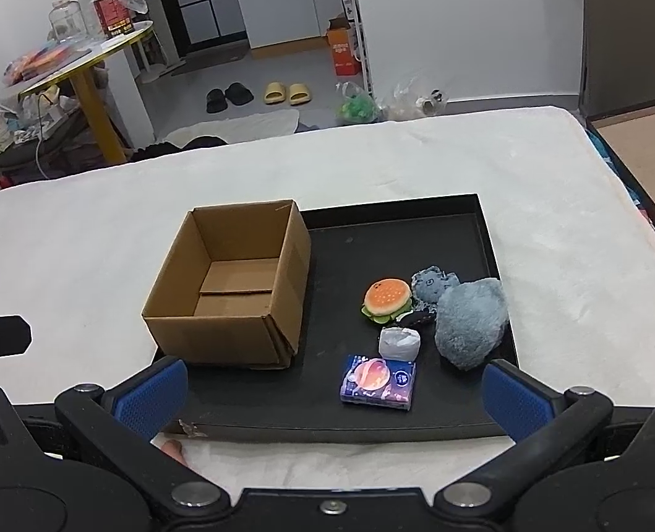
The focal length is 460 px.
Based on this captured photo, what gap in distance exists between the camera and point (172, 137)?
80.37 inches

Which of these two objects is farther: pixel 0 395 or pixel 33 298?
pixel 33 298

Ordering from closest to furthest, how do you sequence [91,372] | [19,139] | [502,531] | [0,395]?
[502,531] < [0,395] < [91,372] < [19,139]

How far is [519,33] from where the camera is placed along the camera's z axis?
58.68 inches

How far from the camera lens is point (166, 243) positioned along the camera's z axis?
73.0cm

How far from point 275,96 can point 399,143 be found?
1489 mm

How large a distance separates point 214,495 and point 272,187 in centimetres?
74.9

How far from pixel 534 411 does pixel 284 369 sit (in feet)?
1.364

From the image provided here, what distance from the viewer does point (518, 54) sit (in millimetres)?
1553

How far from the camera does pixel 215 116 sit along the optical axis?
217.2 cm

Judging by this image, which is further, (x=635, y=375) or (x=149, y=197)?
(x=149, y=197)

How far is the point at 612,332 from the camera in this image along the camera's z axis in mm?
438

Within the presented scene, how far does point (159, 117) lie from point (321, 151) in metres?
1.888

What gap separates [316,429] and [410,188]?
423 mm

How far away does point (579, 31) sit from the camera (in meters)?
1.440

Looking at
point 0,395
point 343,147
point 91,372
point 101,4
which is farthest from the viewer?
point 101,4

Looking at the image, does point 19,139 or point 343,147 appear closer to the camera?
point 343,147

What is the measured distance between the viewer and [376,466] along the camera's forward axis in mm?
407

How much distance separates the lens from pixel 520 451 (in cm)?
7.3

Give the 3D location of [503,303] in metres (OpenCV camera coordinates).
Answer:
(0.175, 0.038, 0.436)

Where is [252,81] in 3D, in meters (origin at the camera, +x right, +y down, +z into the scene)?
(-0.428, -1.042, 2.451)

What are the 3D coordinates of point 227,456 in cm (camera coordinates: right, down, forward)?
(-10.4, 19.8, 44.5)

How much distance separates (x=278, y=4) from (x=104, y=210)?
222.8cm
